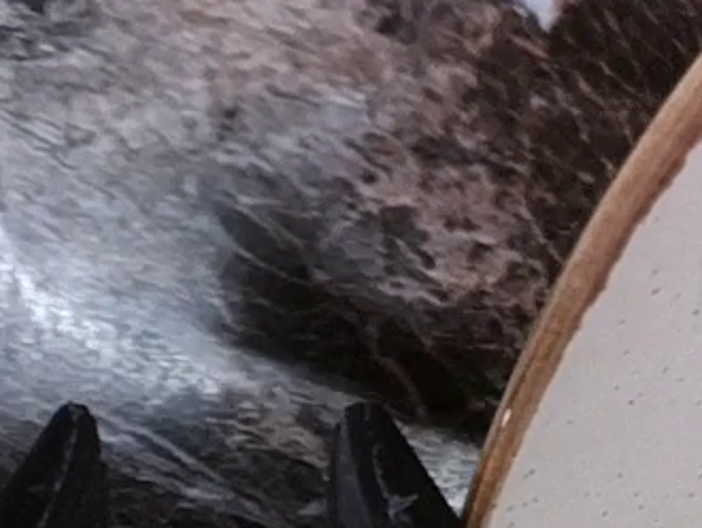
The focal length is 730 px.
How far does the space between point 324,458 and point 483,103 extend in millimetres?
56

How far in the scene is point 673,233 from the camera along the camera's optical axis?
0.256 ft

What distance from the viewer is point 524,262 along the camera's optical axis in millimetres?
89

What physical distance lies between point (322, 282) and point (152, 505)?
5.5 centimetres

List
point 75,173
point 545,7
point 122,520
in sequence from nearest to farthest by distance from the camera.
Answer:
point 545,7, point 75,173, point 122,520

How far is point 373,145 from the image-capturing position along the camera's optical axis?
3.43 inches

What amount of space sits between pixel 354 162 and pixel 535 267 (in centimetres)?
2.6

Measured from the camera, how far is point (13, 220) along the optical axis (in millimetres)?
103

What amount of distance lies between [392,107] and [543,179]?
0.79 inches

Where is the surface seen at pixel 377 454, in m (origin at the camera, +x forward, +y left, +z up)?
(0.070, -0.003, -0.018)

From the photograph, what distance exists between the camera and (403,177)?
88 millimetres

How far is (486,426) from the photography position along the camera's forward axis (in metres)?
0.098

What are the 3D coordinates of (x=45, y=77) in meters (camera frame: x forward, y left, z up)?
(0.093, 0.042, 0.026)

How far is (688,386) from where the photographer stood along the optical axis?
0.274ft

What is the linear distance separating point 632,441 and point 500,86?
0.047m

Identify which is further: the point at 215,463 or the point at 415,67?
the point at 215,463

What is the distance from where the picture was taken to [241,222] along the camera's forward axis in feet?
0.311

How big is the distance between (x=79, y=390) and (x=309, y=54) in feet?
0.219

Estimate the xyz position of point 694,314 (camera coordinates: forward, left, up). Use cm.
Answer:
(8.0, -4.1, -0.7)

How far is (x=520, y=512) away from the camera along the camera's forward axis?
0.297ft

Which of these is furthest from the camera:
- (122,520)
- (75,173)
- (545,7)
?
(122,520)

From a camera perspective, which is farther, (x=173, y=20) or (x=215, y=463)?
(x=215, y=463)

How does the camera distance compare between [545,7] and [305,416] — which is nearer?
[545,7]
